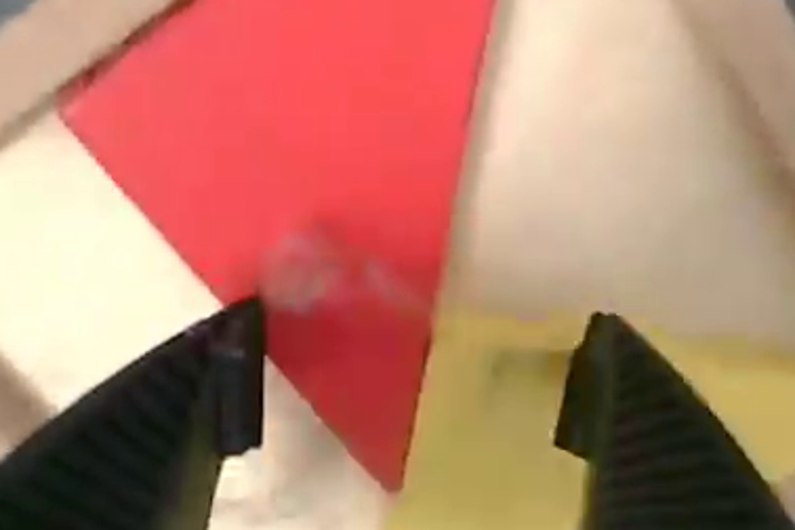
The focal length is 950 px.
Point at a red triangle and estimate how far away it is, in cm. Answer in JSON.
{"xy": [297, 106], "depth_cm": 12.1}
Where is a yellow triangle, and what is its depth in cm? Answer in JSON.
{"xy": [484, 522], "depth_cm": 14.3}
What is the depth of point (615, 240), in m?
0.134
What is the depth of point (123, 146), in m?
0.121
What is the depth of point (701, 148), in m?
0.130
